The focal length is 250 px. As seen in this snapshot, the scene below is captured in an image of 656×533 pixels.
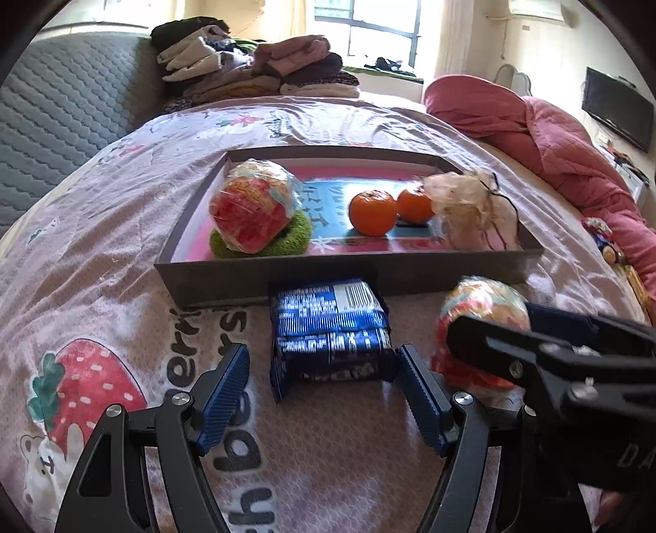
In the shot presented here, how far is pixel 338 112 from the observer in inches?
22.88

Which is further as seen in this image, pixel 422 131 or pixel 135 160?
pixel 422 131

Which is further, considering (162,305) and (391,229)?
(391,229)

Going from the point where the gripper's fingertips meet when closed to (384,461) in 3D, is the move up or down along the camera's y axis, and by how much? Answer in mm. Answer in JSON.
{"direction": "down", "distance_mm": 48}

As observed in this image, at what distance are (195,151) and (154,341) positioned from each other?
1.204 ft

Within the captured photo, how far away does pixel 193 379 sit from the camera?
112 mm

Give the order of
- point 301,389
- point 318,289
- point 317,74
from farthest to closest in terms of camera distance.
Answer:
point 317,74 → point 318,289 → point 301,389

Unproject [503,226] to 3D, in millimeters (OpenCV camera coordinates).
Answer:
(150, -46, 170)

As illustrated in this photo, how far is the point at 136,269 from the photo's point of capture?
168 millimetres

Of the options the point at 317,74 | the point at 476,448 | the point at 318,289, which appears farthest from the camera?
the point at 317,74

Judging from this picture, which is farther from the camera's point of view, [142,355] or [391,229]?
[391,229]

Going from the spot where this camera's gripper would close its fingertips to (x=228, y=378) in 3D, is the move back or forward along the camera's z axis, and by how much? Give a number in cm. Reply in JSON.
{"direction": "back", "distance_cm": 4.4}

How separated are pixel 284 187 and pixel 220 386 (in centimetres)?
12.2

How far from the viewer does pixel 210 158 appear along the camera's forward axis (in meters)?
0.319

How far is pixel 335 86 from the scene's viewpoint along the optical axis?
945 millimetres

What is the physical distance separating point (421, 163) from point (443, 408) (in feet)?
1.139

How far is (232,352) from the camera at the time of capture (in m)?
0.101

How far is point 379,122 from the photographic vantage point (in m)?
0.521

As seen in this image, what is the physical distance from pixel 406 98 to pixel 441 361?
3210 millimetres

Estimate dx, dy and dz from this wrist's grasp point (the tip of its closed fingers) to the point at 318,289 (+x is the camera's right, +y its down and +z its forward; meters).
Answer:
(-0.003, -0.030, 0.004)

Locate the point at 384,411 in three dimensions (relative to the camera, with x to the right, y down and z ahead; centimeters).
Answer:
(2.9, 6.2, 10.8)

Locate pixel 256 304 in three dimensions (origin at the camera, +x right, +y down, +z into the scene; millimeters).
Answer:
(-42, 14, 152)

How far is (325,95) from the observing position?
3.112ft

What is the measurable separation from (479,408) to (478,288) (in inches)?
2.59

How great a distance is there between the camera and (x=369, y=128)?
0.481m

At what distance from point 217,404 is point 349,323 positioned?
2.63 inches

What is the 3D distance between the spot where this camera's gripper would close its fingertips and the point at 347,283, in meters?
0.036
